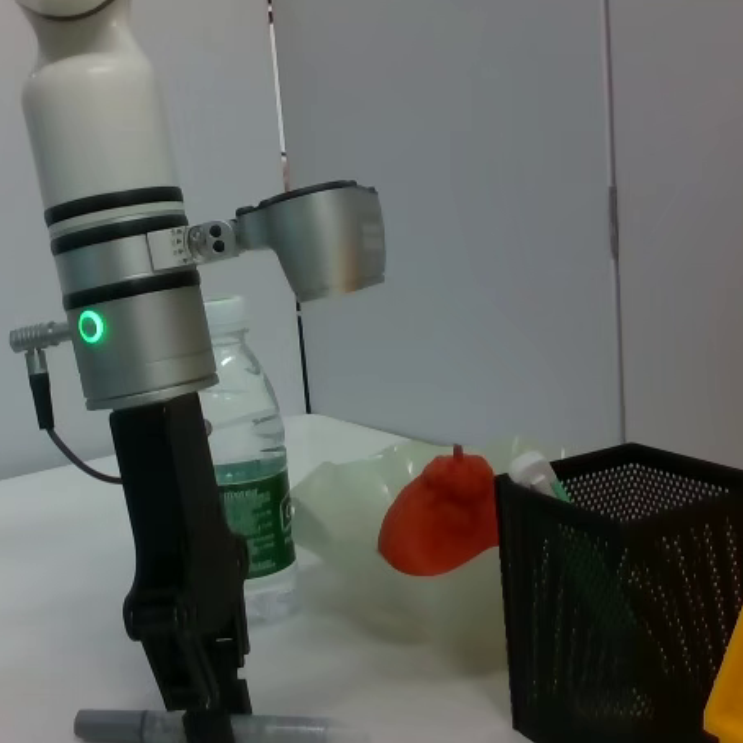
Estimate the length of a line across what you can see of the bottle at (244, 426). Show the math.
Real size ≈ 17.9 cm
Endpoints: (219, 300), (283, 618)
Size in the image = √((283 − 219)² + (618 − 300)²) = 324 px
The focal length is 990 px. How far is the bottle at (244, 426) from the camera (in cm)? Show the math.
Distance from the camera = focal length × real size ÷ size in the image = 990 × 17.9 ÷ 324 = 54.7 cm
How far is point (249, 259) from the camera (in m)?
1.007
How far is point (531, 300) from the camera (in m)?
0.741
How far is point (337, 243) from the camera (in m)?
0.357
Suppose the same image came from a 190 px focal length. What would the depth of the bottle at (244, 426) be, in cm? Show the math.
Distance from the camera = focal length × real size ÷ size in the image = 190 × 17.9 ÷ 324 = 10.5 cm
